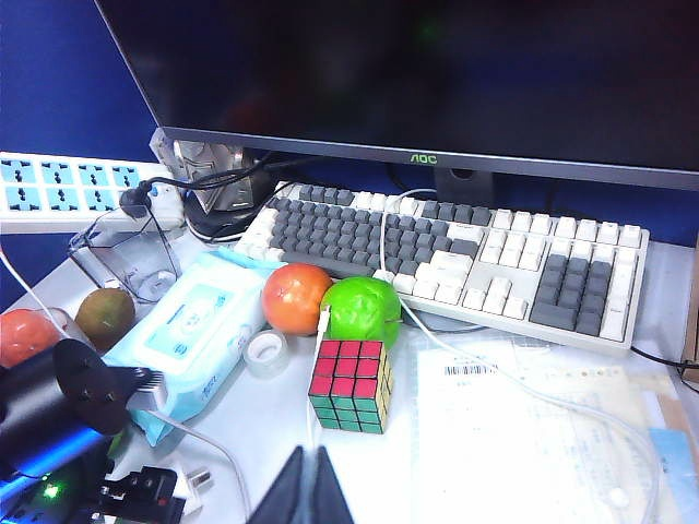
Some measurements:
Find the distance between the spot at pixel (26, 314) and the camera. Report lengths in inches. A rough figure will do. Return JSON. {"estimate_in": 21}
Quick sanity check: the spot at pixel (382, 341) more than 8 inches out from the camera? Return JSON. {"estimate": true}
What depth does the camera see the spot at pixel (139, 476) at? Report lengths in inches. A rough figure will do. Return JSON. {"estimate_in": 14}
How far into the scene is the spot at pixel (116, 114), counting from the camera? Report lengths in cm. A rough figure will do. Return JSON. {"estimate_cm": 74}
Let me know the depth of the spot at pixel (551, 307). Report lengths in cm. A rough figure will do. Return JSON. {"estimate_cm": 45}
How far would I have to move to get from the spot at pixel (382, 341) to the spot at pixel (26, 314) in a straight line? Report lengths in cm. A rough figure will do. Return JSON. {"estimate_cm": 39}
